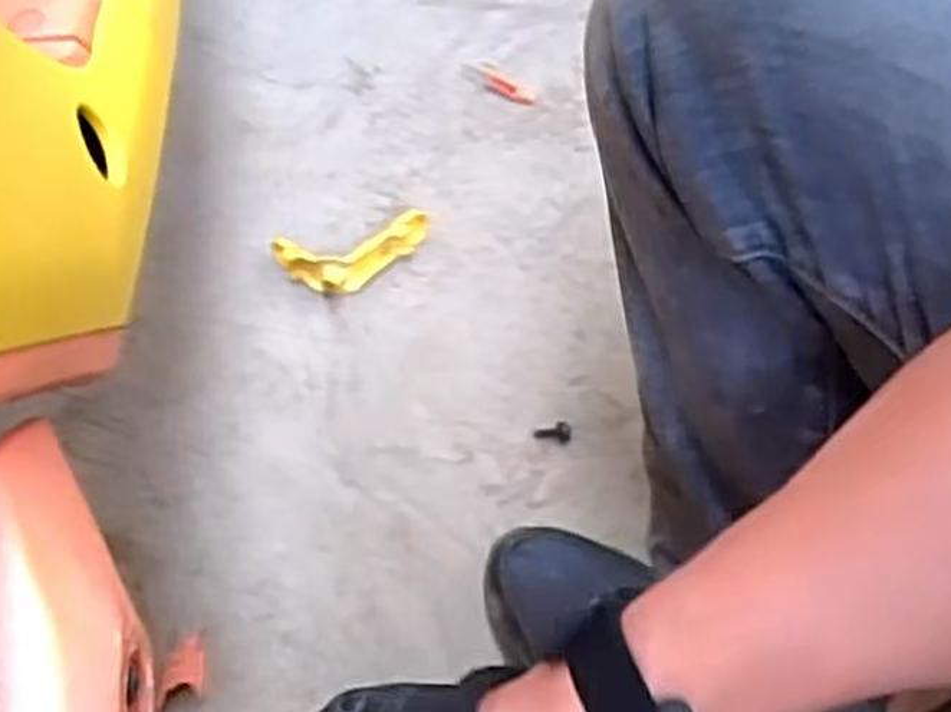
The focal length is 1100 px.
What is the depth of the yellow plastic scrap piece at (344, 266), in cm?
85.9
